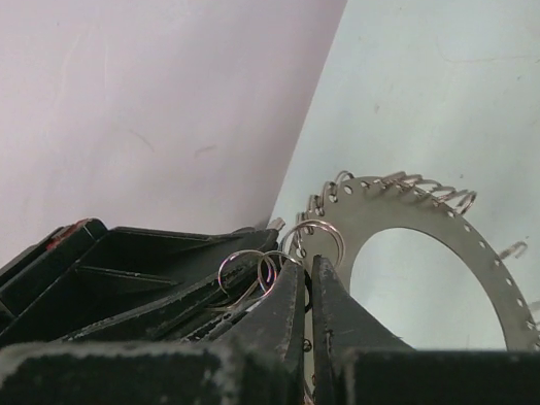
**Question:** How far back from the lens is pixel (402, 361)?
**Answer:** 3.3 cm.

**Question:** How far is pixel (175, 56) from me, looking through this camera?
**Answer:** 66.9 cm.

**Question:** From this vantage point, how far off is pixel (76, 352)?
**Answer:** 3.6 cm.

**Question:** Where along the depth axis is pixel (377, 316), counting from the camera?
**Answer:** 45.6 cm.

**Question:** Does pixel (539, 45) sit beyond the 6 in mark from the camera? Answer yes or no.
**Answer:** Yes.

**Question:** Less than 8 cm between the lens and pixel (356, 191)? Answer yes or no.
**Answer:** No.

